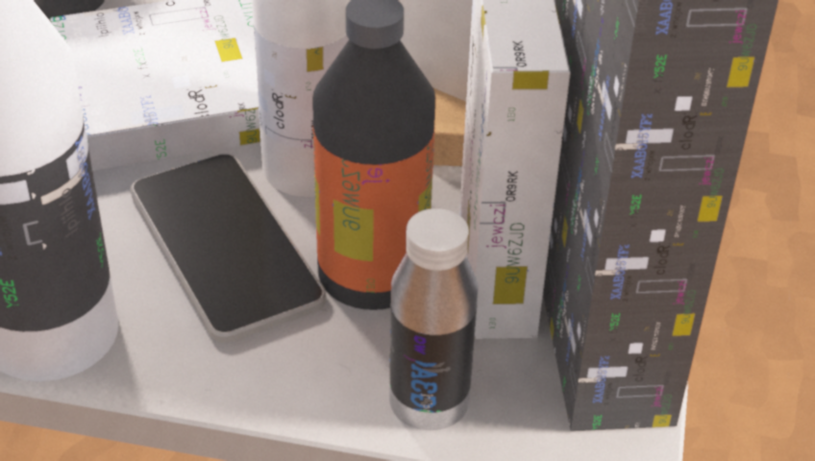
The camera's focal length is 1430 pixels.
| direct distance the box near 512,157–the point at 504,279 (metres) | 0.088 |
| the bottle near 432,323–the phone near 227,248 distance (metres) | 0.191 |
| nearer the camera, the box near 512,157 or the phone near 227,248 | box |
| the point at 622,359 z distance from camera (metres) | 0.732 |
| the bottle near 432,323 depth (from camera) (metres) | 0.711 |
| depth reading for the point at 234,456 (metres) | 0.782 |
